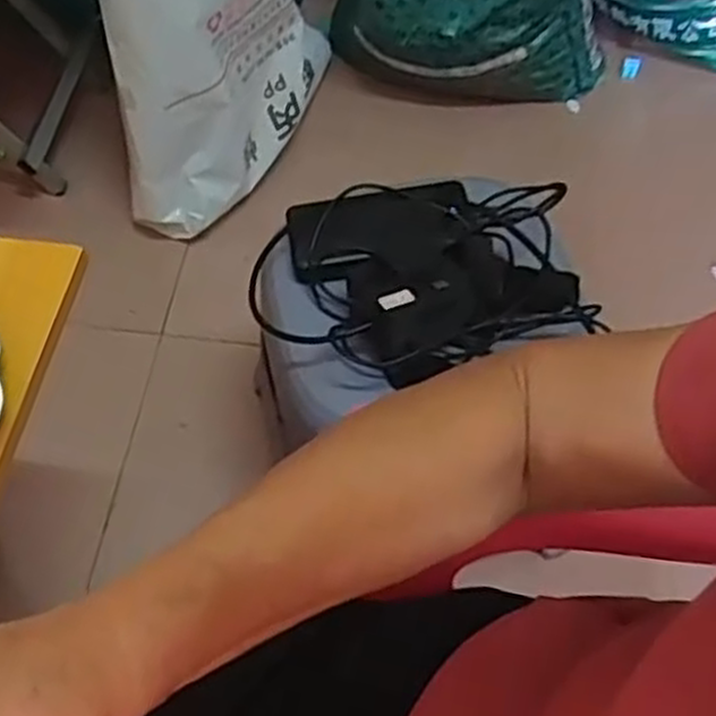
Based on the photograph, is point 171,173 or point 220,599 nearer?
point 220,599

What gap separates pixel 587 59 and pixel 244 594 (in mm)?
1053

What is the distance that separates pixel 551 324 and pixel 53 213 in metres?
0.794

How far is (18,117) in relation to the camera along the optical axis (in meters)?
1.317

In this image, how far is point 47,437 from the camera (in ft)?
3.217

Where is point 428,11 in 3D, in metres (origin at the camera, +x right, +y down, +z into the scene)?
(0.083, -0.421, 1.079)

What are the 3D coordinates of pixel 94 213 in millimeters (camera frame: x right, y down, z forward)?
(-374, -206, 1192)

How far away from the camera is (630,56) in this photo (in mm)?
1193

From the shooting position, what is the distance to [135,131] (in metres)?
0.998

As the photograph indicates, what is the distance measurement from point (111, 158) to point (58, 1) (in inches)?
8.90

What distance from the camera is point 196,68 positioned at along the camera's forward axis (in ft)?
3.187

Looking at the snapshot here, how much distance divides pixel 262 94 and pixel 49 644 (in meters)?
0.945

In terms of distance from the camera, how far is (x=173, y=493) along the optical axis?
96.7 cm

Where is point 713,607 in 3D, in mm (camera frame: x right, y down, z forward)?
(110, 79, 289)

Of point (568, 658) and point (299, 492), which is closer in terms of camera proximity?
point (299, 492)

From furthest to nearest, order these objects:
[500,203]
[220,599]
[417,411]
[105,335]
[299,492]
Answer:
1. [105,335]
2. [500,203]
3. [417,411]
4. [299,492]
5. [220,599]

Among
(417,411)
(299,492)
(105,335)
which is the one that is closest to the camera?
(299,492)

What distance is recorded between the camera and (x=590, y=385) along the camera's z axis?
35.5 centimetres

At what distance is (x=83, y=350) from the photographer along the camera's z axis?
1063 millimetres

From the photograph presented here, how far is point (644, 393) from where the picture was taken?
0.338 meters

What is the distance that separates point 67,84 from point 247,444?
0.522m

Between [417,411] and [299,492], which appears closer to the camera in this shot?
[299,492]

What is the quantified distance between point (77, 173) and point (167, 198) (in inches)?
8.84
